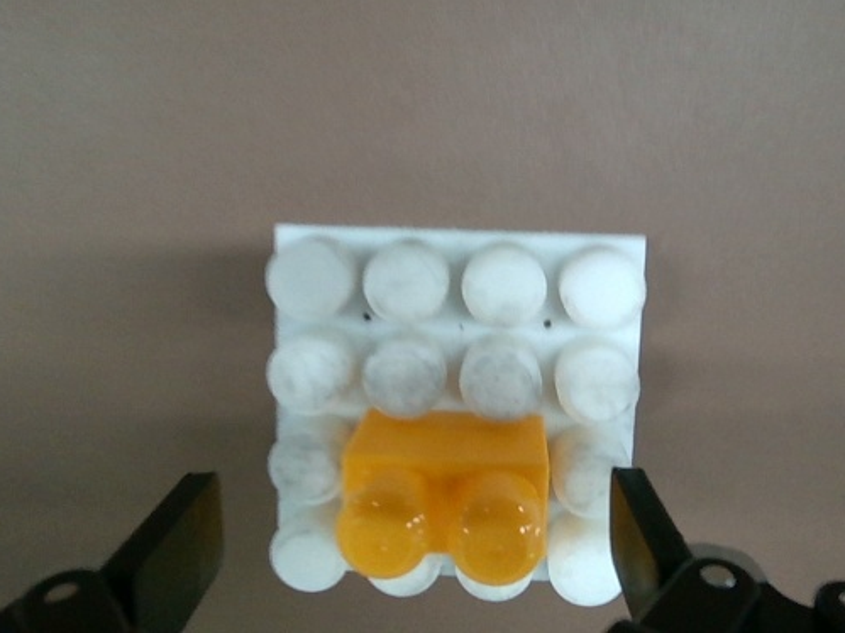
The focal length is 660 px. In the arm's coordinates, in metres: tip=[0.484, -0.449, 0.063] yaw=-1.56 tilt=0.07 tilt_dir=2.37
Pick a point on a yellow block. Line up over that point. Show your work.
Yellow block: at (447, 489)
Spot straight below the gripper: (432, 424)
Offset right in the image ≈ 0.006 m
Offset up in the image ≈ -0.012 m
Image right, in the arm's axes = (cos(yaw), sin(yaw)) = (cos(-1.56), sin(-1.56)) = (0.011, -1.000)
Image up, in the arm's axes = (-sin(yaw), cos(yaw)) = (1.000, 0.011)
Move = offset right · image right + offset up · image up = 0.006 · (0.011, -1.000) + (-0.012) · (1.000, 0.011) = (-0.012, -0.006) m
Target = tip + move = (0.484, -0.449) + (-0.012, -0.006) = (0.472, -0.455) m
Distance to move = √((-0.012)² + (-0.006)²) = 0.013 m
Lined up before the move (within 0.02 m)? 0.013 < 0.02, so yes
